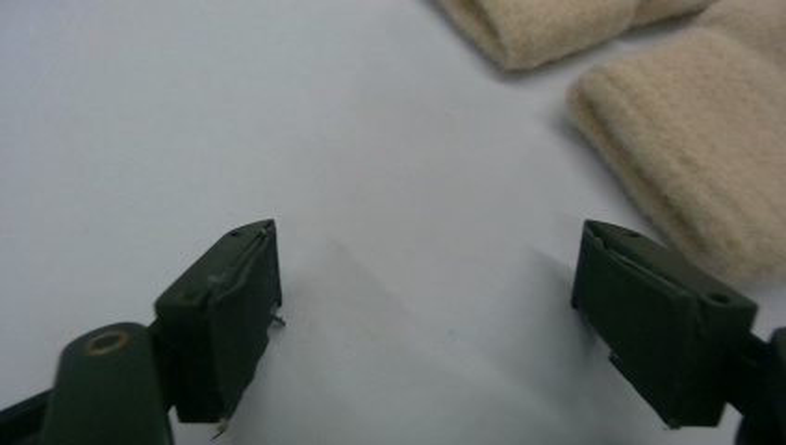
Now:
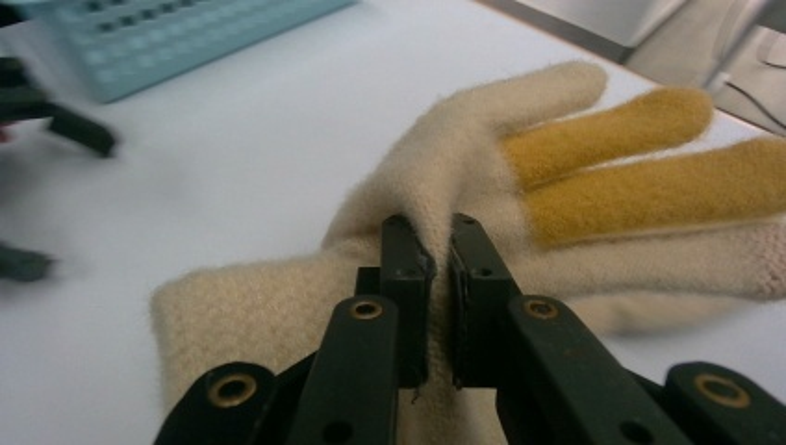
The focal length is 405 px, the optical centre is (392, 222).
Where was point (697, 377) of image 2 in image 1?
on the gripper
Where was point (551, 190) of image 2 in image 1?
out of view
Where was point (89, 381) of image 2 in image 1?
out of view
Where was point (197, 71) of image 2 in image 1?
out of view
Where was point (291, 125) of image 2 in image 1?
out of view
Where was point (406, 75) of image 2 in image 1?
out of view
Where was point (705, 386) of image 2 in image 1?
on the gripper
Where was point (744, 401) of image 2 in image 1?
on the gripper
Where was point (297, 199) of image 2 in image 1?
out of view
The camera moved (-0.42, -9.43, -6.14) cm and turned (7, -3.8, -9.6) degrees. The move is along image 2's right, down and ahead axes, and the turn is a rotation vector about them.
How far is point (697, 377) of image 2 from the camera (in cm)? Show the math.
In image 1: it moves with the camera, so can't triangulate
Depth ≈ 5.8 cm
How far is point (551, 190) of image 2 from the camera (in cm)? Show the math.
In image 1: out of view, so can't triangulate
Depth ≈ 14.9 cm
